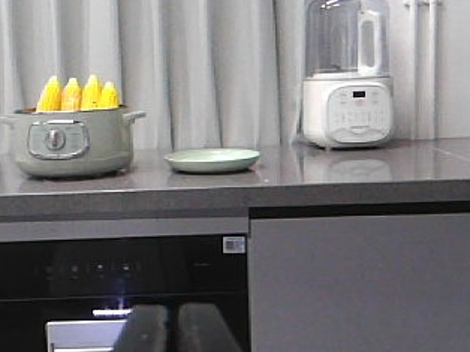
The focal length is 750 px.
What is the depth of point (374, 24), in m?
1.720
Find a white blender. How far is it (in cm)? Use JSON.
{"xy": [346, 89], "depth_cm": 170.5}
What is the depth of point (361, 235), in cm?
133.2
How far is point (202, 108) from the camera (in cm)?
192.1
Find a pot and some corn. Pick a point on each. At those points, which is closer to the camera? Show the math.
Pot: at (63, 144), depth: about 141.6 cm
Corn: at (50, 101), depth: about 157.4 cm
Compare the depths: 141.6 < 157.4
Answer: pot
